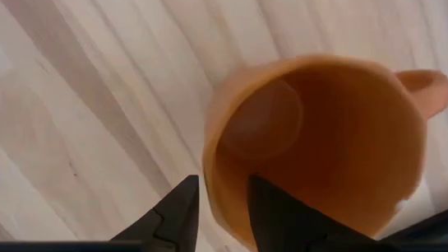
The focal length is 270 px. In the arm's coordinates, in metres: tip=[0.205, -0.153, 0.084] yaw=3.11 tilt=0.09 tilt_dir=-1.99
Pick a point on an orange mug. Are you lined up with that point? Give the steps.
Orange mug: pixel (327, 137)
Where the gripper would land: (211, 129)
Gap right in the picture ≈ 0.069 m
Gap up in the picture ≈ 0.005 m, after correcting for the viewing angle (in raw pixels, the point is below the landing spot)
Picture right, in the arm's axes = (cos(yaw), sin(yaw)) = (cos(3.11), sin(3.11)) = (-1.000, 0.032)
Picture up, in the arm's axes = (-sin(yaw), cos(yaw)) = (-0.032, -1.000)
Move = gap right · picture right + gap up · picture up = 0.069 · (-1.000, 0.032) + 0.005 · (-0.032, -1.000) = (-0.069, -0.003) m
Target = tip + move = (0.205, -0.153) + (-0.069, -0.003) = (0.136, -0.156) m
Length of the move = √((-0.069)² + (-0.003)²) = 0.069 m
Lined up (within 0.02 m)? 0.069 ≥ 0.02, so no
